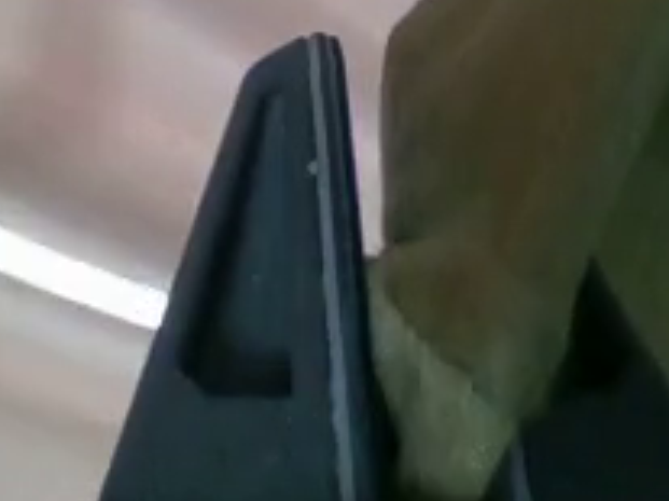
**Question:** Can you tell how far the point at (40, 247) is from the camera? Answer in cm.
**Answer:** 64.5 cm.

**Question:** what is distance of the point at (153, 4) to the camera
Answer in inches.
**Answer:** 23.9 in.

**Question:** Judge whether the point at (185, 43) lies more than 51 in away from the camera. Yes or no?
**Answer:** No.

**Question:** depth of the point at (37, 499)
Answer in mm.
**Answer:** 744 mm.

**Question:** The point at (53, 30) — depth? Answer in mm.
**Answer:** 583 mm.

